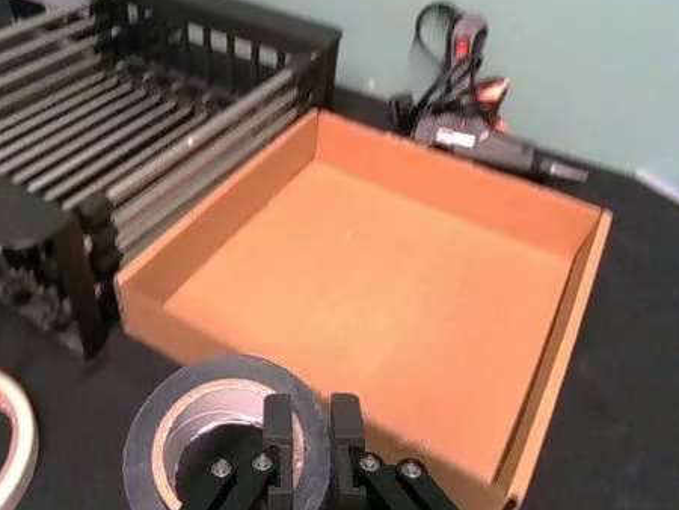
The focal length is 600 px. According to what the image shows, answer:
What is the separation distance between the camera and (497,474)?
272 millimetres

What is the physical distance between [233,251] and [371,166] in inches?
4.68

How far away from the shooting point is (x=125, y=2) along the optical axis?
0.46 metres

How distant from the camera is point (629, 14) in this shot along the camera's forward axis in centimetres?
39.2

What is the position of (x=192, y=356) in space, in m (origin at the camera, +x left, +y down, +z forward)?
(0.071, 0.049, 0.285)

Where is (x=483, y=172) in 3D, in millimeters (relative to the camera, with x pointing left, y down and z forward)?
(-89, -52, 376)

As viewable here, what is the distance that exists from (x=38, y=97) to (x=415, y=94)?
12.03 inches

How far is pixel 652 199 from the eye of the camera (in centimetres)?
43.6

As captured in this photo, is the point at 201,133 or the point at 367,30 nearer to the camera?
the point at 201,133

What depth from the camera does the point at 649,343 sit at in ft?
1.11

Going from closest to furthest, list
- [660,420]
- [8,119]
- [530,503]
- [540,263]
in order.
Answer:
[530,503]
[660,420]
[540,263]
[8,119]

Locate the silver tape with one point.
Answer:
(210, 445)

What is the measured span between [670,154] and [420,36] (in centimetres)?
19.9

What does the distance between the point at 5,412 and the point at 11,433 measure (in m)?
0.01

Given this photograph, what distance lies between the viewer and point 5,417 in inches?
10.42

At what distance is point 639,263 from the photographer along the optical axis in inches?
15.19

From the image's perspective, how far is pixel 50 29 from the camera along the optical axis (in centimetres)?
44.6

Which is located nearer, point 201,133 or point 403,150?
point 201,133
